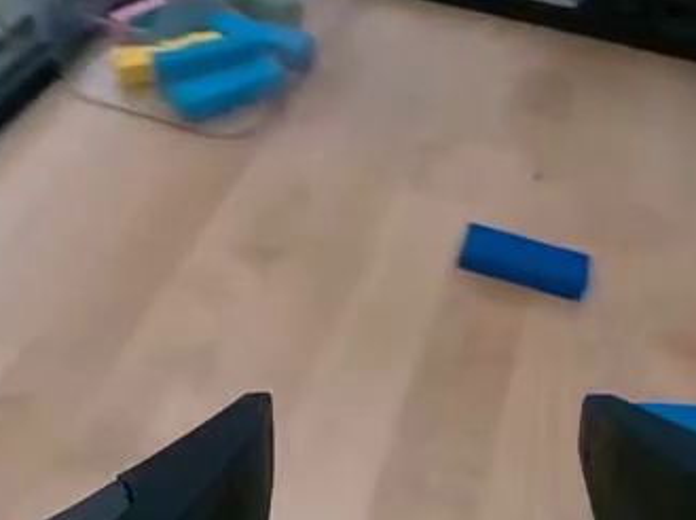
Query: Measure the gap from the fingertips to the long blue block located at 204,98.
Result: 15.3 inches
